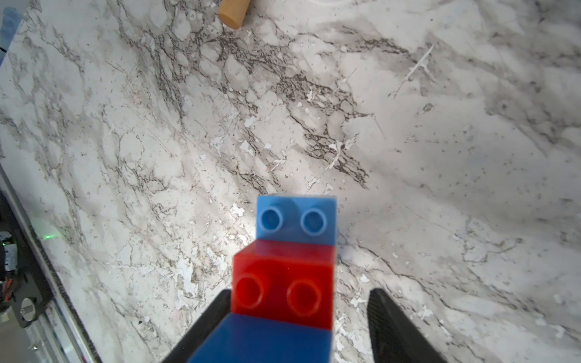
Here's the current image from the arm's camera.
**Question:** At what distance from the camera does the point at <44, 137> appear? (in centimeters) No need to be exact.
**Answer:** 34

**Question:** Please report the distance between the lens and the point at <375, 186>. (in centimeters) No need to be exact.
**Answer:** 18

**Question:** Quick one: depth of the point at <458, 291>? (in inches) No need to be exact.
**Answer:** 7

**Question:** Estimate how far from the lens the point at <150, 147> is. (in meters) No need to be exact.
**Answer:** 0.27

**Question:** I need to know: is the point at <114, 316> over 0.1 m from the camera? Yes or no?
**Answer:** yes

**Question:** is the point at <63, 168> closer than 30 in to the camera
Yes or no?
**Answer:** yes

